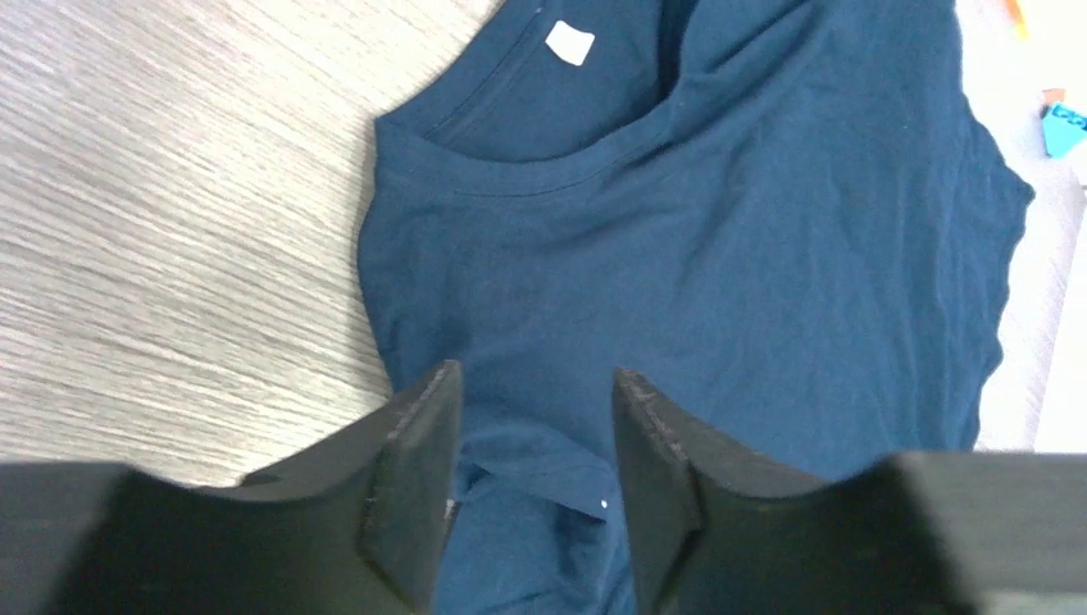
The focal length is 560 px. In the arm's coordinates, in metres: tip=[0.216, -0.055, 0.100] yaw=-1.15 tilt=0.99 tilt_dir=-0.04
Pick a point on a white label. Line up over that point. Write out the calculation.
White label: at (568, 41)
Where the gripper would land: (419, 352)
Error right in the picture ≈ 0.072 m
Error up in the picture ≈ 0.138 m
Picture right, in the arm's axes = (cos(yaw), sin(yaw)) = (cos(-1.15), sin(-1.15)) = (0.408, -0.913)
Picture up, in the arm's axes = (-sin(yaw), cos(yaw)) = (0.913, 0.408)
Move = error right × picture right + error up × picture up = 0.072 × (0.408, -0.913) + 0.138 × (0.913, 0.408) = (0.155, -0.009) m
New position = tip + move = (0.216, -0.055) + (0.155, -0.009) = (0.371, -0.064) m
Distance to move = √(0.155² + (-0.009)²) = 0.155 m
Lined up before the move (within 0.02 m)? 0.155 ≥ 0.02, so no
